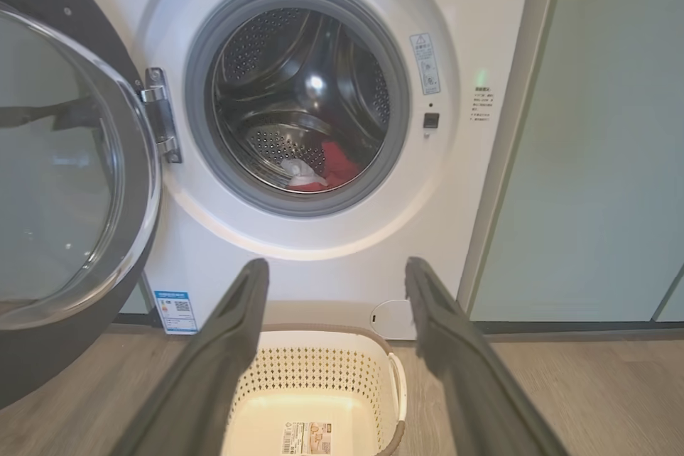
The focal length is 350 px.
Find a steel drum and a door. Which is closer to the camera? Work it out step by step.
Steel drum: at (300, 102), depth ≈ 52.4 cm
Door: at (16, 195), depth ≈ 33.6 cm
Comparison: 33.6 < 52.4
Closer to the camera: door
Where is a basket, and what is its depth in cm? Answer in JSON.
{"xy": [314, 415], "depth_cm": 61.3}
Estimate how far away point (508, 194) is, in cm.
57.6
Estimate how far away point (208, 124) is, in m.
0.534
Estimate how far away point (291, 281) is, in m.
0.666
